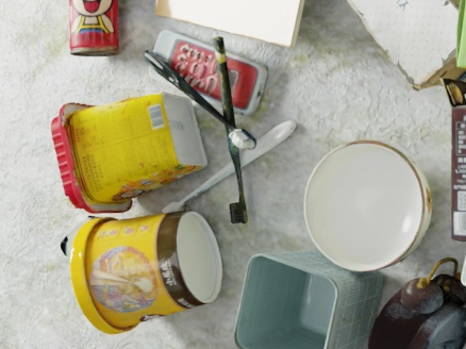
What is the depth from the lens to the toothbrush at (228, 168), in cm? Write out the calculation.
Edges: (164, 212), (296, 122)
Actual size across the line of sight ≈ 16.0 cm
Size in the image = sqrt((296 - 164)^2 + (212 - 122)^2) = 160 px
Focal length ≈ 980 px
Distance from the camera = focal length * actual size / size in the image = 980 * 16.0 / 160 = 98.0 cm
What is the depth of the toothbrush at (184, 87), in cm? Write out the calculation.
Edges: (143, 53), (251, 148)
Actual size across the line of sight ≈ 14.3 cm
Size in the image = sqrt((251 - 143)^2 + (148 - 53)^2) = 144 px
Distance from the camera = focal length * actual size / size in the image = 980 * 14.3 / 144 = 97.3 cm
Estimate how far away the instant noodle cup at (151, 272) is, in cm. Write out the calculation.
Edges: (69, 270), (223, 270)
Actual size across the line of sight ≈ 15.2 cm
Size in the image = 223 - 69 = 154 px
Distance from the camera = focal length * actual size / size in the image = 980 * 15.2 / 154 = 96.7 cm
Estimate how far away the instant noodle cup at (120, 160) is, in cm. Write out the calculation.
Edges: (54, 150), (205, 150)
Actual size across the line of sight ≈ 15.3 cm
Size in the image = 205 - 54 = 151 px
Distance from the camera = focal length * actual size / size in the image = 980 * 15.3 / 151 = 99.3 cm
